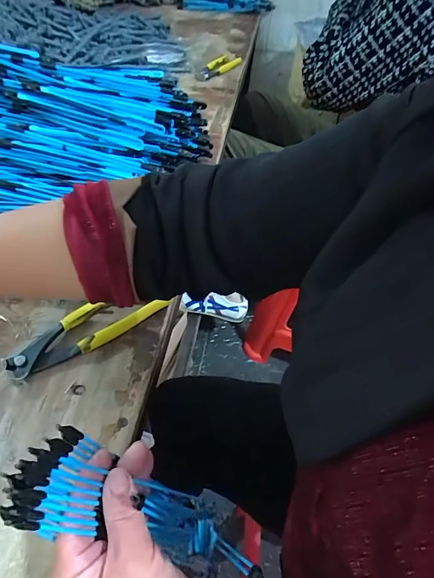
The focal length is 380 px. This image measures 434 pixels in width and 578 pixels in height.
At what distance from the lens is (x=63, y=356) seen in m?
0.34

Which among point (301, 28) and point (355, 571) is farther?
point (301, 28)

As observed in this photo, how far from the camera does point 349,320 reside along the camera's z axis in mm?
197

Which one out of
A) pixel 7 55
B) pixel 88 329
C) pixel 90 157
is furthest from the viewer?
pixel 7 55

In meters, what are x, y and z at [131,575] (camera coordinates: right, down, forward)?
(-0.044, 0.148, 0.191)

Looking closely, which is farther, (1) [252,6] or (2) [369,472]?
(1) [252,6]

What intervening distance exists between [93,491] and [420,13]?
2.574 feet

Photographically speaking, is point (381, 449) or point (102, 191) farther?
point (102, 191)

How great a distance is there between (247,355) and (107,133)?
96.2cm

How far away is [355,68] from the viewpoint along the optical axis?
0.69 meters

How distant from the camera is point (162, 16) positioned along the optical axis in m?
1.09

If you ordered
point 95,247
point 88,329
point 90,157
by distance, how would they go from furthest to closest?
point 90,157 > point 88,329 > point 95,247

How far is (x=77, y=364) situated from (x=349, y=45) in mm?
701

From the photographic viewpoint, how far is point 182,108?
1.601 ft

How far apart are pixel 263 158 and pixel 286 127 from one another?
842 mm

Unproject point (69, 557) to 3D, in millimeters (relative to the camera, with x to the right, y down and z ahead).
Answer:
(-80, 145, 199)

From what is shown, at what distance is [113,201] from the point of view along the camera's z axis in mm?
248

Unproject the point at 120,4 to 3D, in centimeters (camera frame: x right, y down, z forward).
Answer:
(-29.0, -84.9, 112.9)

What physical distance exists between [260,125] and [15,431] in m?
0.91

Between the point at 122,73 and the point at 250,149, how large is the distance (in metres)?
0.44

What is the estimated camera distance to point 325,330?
0.21m

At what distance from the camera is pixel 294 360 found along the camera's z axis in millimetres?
230

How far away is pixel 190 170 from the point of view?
0.27m
